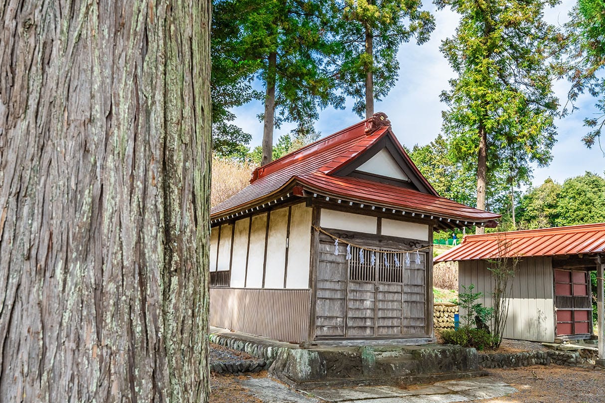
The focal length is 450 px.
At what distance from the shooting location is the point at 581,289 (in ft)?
38.3

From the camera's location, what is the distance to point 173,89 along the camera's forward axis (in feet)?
5.31

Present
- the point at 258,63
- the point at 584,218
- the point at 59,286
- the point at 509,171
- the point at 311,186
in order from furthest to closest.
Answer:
the point at 584,218, the point at 509,171, the point at 258,63, the point at 311,186, the point at 59,286

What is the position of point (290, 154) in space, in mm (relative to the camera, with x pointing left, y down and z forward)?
(310, -1345, 13221)

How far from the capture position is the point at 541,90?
55.6ft

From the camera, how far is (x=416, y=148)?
3127cm

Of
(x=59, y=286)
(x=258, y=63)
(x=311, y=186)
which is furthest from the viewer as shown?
(x=258, y=63)

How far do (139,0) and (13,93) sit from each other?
1.65 ft

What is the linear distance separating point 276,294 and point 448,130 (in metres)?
12.4

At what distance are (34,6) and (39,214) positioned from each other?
68 cm

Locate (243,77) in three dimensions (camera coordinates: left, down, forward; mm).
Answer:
(1217, -2652, 9941)

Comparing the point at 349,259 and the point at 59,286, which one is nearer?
the point at 59,286

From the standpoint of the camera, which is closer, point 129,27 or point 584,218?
point 129,27

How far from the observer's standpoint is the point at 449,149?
736 inches

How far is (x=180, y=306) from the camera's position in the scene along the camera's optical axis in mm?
1511

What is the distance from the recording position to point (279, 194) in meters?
7.68

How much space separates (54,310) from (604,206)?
92.3 ft

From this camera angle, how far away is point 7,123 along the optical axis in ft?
4.86

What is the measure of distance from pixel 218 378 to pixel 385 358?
282 centimetres

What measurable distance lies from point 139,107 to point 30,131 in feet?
1.04

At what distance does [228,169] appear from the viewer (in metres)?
22.8

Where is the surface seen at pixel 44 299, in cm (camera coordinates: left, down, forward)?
(74, 29, 137)
